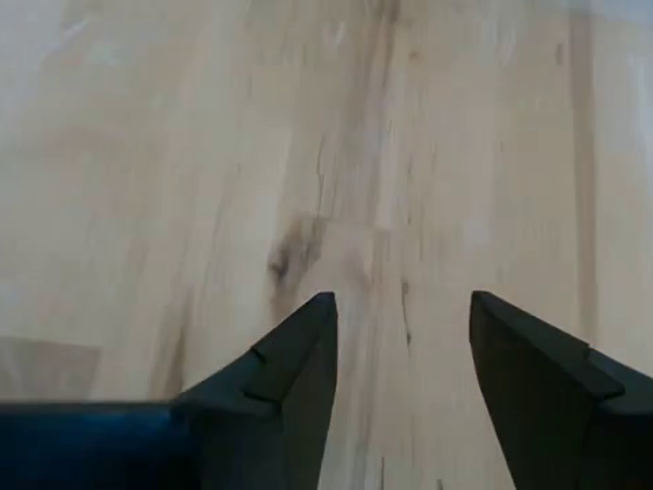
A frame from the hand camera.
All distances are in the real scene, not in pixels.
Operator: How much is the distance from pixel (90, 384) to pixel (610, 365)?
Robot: 137 mm
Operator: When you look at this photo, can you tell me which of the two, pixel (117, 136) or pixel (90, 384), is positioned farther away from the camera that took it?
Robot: pixel (117, 136)
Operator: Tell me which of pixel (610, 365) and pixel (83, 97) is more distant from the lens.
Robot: pixel (83, 97)
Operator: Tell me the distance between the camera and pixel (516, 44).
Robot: 213 mm
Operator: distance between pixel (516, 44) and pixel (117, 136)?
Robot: 186 mm
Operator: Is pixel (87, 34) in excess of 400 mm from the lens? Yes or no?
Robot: no
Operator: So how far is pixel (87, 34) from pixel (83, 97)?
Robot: 26 mm
